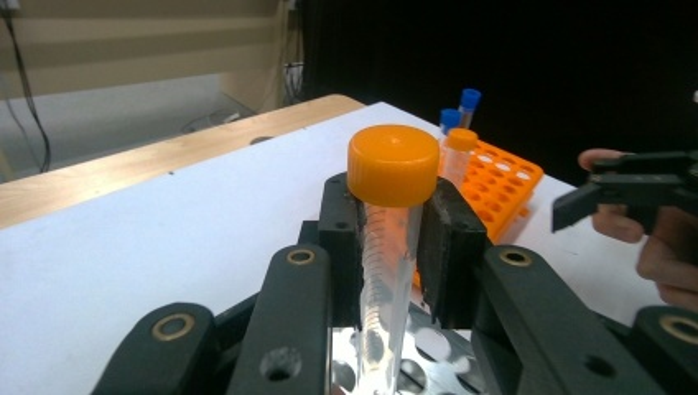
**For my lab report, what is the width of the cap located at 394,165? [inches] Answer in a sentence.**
The real width of the cap located at 394,165 is roughly 0.9 in.

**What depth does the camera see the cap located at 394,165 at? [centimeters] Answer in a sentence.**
The estimated depth of the cap located at 394,165 from the camera is 8.1 cm.

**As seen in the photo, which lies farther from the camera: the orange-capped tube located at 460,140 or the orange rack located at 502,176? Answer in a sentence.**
Comparing the orange rack located at 502,176 and the orange-capped tube located at 460,140, the more distant object is the orange rack.

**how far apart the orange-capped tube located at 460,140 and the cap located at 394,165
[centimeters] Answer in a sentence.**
The distance of the orange-capped tube located at 460,140 from the cap located at 394,165 is about 19.3 cm.

